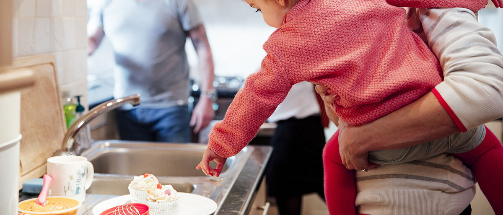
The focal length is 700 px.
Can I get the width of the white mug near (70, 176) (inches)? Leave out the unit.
3.8
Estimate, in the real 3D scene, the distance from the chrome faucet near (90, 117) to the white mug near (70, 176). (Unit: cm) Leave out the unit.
20.5
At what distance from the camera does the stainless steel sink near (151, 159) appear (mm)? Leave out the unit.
1983
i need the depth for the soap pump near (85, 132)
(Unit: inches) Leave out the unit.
74.4
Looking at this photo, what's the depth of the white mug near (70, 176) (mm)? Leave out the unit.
1475
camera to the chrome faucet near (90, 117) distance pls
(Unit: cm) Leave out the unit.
163.9
